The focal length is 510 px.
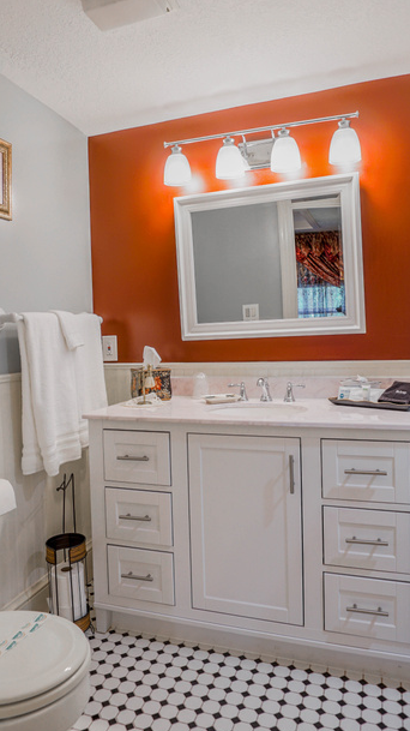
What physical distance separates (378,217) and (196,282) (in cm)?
88

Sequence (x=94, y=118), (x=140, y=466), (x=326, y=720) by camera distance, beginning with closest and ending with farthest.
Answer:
(x=326, y=720), (x=140, y=466), (x=94, y=118)

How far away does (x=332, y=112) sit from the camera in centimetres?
228

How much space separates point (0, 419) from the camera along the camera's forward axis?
6.70 feet

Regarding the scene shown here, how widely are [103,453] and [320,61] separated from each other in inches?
72.7

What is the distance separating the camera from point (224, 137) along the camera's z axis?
2.34 m

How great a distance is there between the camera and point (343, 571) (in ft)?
5.88

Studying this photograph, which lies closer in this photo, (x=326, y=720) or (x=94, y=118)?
(x=326, y=720)

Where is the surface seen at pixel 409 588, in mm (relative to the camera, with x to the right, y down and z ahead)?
(663, 722, 1719)

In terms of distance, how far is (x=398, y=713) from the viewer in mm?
1670

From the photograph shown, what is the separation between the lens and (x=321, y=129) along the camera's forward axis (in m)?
2.29

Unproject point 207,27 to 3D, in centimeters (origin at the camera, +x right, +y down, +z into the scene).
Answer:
(1, -123, 181)

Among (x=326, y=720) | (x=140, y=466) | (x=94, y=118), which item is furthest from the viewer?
(x=94, y=118)

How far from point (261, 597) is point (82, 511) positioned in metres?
1.07

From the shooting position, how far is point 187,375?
2572 millimetres

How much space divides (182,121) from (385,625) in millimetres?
2344

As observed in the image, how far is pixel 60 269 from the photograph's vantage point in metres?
2.46

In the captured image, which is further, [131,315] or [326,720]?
[131,315]

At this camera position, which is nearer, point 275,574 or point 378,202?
point 275,574

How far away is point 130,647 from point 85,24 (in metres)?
2.33

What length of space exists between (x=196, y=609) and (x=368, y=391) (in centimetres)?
108

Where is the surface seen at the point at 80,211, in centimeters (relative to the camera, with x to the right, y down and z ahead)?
(-65, -81, 264)

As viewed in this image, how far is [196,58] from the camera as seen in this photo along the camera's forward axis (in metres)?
2.01
